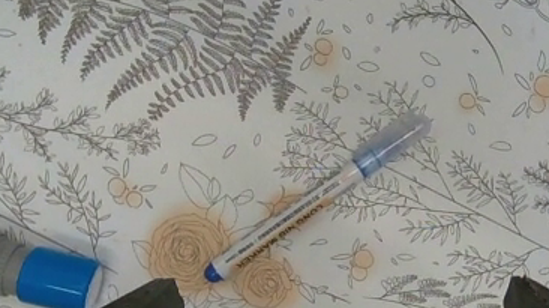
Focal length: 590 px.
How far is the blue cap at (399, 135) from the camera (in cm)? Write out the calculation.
Physical span ≈ 4.4 cm
Endpoints: (357, 168), (425, 116)
Apparent span = √((425 − 357)² + (168 − 116)²) = 86 px
Distance from the camera = focal length × physical span / apparent span = 590 × 4.4 / 86 = 30.2 cm
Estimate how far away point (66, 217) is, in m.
0.294
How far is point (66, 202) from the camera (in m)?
0.293
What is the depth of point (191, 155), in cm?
29.6
